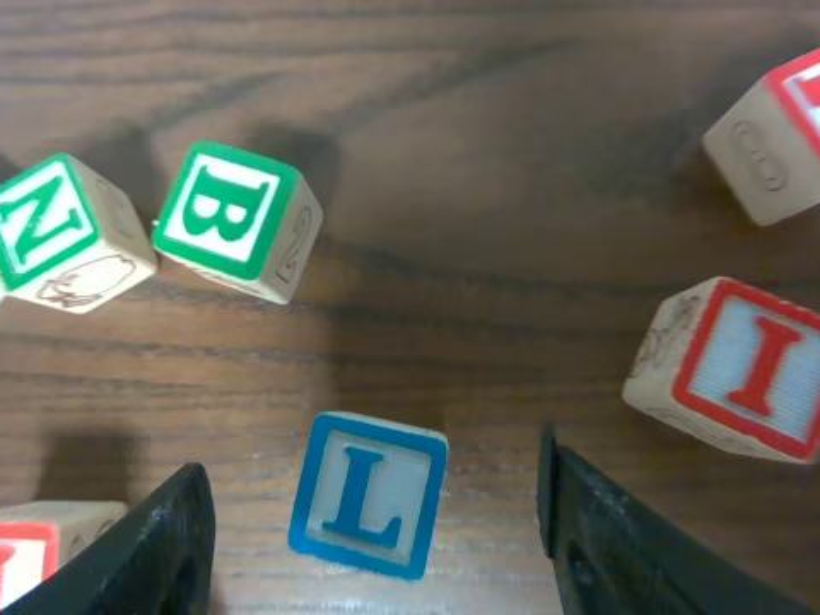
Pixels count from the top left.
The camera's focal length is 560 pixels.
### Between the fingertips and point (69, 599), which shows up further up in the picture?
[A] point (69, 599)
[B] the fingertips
B

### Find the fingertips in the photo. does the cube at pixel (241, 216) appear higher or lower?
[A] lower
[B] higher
B

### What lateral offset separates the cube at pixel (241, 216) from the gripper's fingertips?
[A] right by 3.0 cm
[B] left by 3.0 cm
B

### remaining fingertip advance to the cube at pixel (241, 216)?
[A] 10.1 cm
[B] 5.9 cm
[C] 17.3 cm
B

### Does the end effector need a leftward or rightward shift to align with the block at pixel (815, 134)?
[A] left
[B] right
B

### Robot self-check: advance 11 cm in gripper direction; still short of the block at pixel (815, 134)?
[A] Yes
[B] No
B

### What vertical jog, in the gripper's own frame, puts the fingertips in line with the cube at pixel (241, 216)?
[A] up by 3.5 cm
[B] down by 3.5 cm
A

